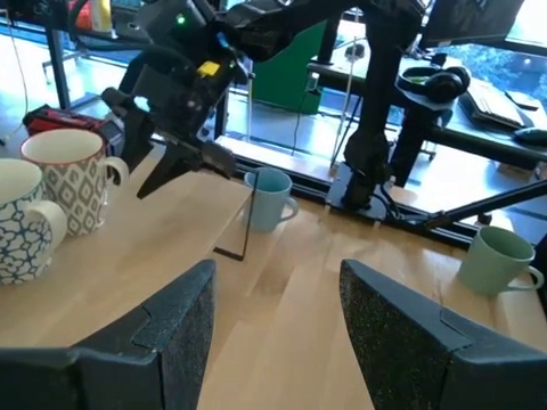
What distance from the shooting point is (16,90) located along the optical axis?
3.19 metres

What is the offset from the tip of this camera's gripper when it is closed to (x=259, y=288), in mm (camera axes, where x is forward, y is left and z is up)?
(493, 25, -117)

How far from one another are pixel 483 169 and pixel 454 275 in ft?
9.54

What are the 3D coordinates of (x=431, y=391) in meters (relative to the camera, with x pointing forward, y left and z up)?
(0.065, -0.027, -0.032)

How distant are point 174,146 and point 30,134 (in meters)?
2.12

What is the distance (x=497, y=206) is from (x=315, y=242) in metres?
0.34

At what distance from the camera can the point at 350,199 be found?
818 millimetres

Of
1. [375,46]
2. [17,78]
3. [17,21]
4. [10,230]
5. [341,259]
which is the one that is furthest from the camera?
[17,78]

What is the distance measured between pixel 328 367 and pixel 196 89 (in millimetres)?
401

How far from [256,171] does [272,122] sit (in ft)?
8.91

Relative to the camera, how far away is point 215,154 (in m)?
0.42

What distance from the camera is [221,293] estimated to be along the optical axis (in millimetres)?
582

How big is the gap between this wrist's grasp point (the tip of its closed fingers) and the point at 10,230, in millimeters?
309

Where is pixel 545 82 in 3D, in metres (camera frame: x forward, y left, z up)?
(3.283, -2.272, 1.029)

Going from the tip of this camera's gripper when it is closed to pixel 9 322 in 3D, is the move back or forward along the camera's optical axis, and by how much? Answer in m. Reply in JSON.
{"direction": "forward", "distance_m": 0.208}

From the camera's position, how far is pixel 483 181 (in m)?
3.03

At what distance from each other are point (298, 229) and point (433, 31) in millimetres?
667

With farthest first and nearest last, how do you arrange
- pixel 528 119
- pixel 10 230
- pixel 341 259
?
pixel 528 119 → pixel 341 259 → pixel 10 230

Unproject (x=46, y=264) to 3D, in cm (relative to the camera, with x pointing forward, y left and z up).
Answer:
(36.7, 24.0, -6.3)

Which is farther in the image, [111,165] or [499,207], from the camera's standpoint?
[499,207]

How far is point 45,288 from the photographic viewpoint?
0.35 m

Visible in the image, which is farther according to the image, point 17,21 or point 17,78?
point 17,78

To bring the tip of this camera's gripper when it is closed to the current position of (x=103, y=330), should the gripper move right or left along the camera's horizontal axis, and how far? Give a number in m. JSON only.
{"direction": "left", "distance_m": 0.030}

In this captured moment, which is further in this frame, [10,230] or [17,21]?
[17,21]

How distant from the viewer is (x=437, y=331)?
0.07 meters

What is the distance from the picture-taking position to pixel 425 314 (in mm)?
73

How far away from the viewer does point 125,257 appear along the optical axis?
1.345 ft
